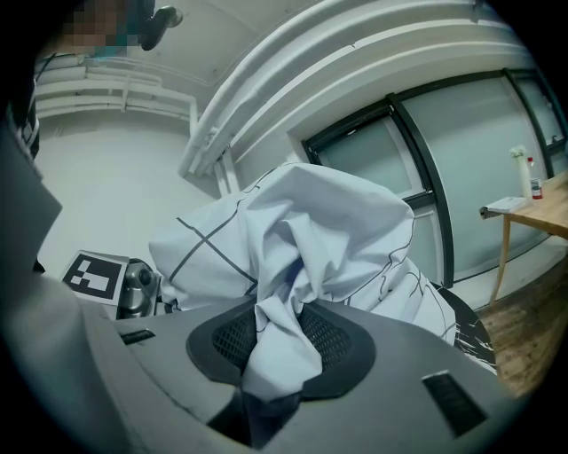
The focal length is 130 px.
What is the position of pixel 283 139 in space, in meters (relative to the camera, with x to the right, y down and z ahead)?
(-0.007, -0.709, 0.992)

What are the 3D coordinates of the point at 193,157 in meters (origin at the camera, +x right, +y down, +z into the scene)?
(-0.860, -0.646, 1.042)

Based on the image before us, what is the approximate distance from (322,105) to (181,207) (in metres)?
1.52

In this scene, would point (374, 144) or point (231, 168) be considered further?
point (231, 168)

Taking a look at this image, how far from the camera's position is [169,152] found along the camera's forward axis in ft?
3.65

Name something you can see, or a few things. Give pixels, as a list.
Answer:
- tablecloth (284, 265)

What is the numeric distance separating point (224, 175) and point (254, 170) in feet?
0.97

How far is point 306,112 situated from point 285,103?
0.20 metres

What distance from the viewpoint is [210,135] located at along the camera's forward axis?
1.09 metres

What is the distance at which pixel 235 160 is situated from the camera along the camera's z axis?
4.521ft

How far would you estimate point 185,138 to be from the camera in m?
1.29

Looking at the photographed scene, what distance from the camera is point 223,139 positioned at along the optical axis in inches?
38.67

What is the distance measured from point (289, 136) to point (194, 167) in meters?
1.06

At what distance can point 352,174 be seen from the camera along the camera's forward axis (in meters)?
1.04

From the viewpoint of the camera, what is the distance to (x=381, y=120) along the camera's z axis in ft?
2.57

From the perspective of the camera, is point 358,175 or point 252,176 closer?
point 358,175

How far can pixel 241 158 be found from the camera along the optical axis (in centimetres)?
131.1

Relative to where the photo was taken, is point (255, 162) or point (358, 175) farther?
point (255, 162)
